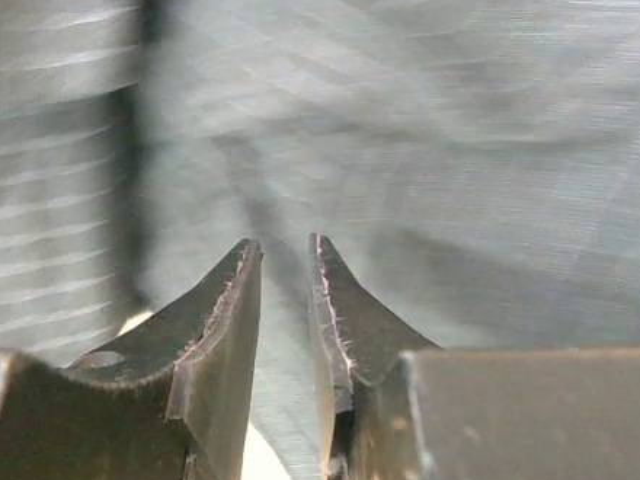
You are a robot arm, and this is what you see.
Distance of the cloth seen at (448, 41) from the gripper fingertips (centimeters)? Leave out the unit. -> 7.1
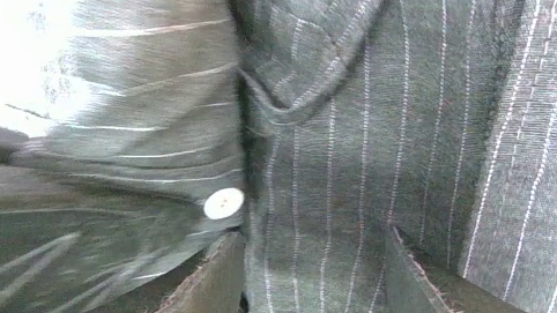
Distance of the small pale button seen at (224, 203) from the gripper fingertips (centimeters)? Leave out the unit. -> 3.0
